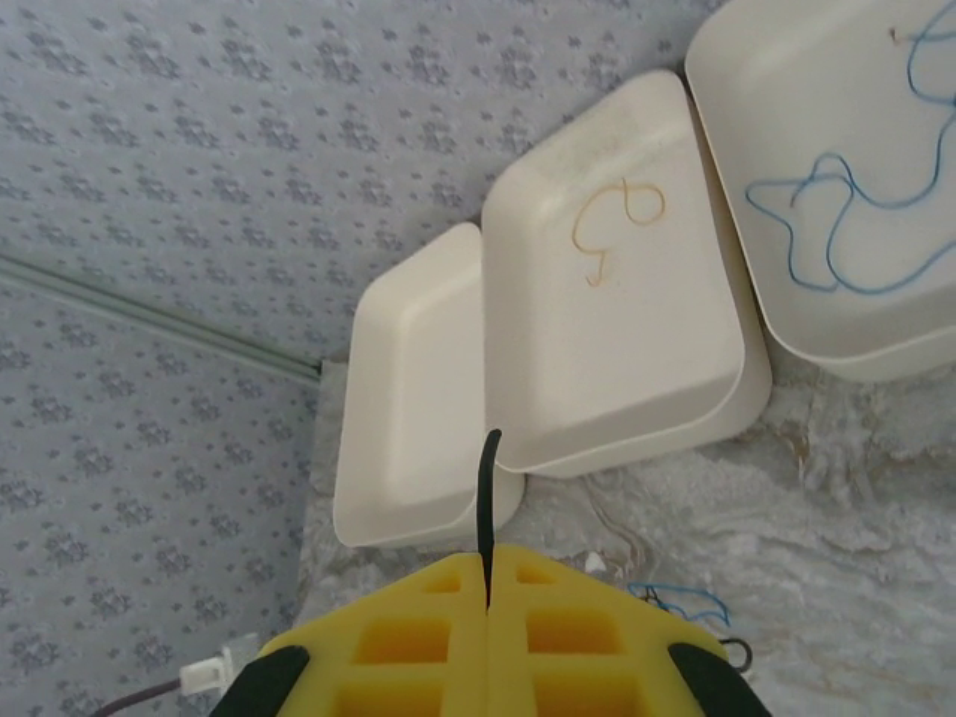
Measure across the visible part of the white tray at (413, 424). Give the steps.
Real span: about 36.8 cm
Edges: (400, 545), (431, 244)
Span in pixels = sqrt((431 - 400)^2 + (545 - 244)^2) = 303 px
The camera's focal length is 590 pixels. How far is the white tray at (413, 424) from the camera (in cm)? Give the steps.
Depth = focal length * real span / span in pixels = 590 * 36.8 / 303 = 71.7 cm
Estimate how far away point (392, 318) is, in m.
0.850
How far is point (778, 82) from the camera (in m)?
0.530
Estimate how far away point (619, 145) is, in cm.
63.6
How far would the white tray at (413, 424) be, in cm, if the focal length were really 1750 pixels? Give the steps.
Depth = focal length * real span / span in pixels = 1750 * 36.8 / 303 = 212.5 cm
